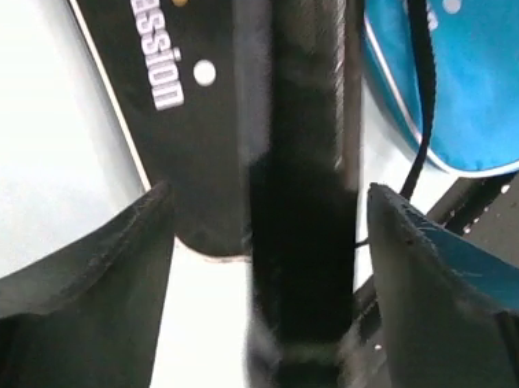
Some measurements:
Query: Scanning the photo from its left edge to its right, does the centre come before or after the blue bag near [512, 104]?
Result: before
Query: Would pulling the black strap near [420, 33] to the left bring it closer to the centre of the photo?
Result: yes
